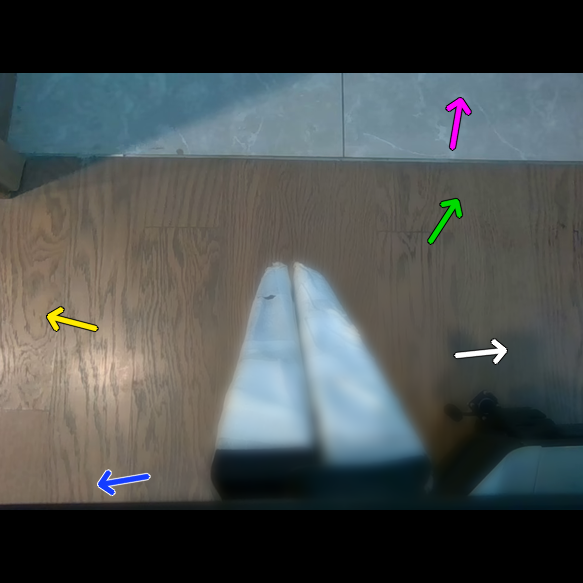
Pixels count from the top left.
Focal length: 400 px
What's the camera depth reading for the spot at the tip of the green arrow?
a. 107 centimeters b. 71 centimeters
b. 71 centimeters
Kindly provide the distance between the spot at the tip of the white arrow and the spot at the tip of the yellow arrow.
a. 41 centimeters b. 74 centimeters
b. 74 centimeters
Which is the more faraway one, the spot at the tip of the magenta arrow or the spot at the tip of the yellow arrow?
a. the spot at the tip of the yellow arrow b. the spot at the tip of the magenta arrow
b. the spot at the tip of the magenta arrow
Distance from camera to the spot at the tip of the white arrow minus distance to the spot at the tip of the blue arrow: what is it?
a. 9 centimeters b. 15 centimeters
a. 9 centimeters
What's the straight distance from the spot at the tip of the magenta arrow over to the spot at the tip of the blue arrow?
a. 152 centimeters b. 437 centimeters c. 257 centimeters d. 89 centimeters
d. 89 centimeters
